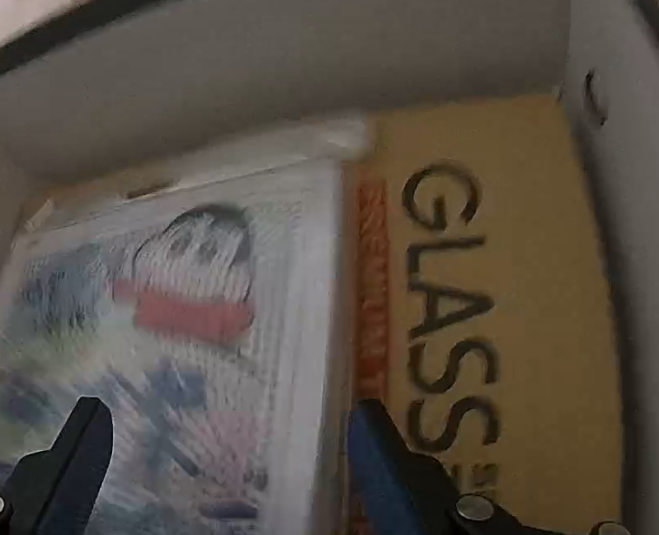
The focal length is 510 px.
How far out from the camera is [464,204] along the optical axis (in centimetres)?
17.4

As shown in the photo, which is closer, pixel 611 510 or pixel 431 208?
pixel 611 510

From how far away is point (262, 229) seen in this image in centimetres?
17.1

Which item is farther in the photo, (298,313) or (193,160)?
(193,160)

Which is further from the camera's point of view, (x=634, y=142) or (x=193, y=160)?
(x=193, y=160)

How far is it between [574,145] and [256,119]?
0.415 feet

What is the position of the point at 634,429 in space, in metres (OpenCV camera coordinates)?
(0.096, 0.047, 0.130)

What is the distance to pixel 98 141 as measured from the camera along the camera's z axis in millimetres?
213

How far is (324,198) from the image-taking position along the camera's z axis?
173 millimetres

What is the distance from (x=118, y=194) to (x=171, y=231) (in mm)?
62

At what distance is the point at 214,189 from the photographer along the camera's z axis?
0.183m

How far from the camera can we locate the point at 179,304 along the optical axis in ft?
0.531

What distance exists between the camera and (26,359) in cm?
17.7

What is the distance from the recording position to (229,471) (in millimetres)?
135

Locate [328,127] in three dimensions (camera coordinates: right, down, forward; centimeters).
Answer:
(0.1, -5.5, 19.5)

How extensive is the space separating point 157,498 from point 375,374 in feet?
0.255

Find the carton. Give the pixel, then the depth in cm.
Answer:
(467, 321), 15.9 cm

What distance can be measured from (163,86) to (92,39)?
3.5 cm
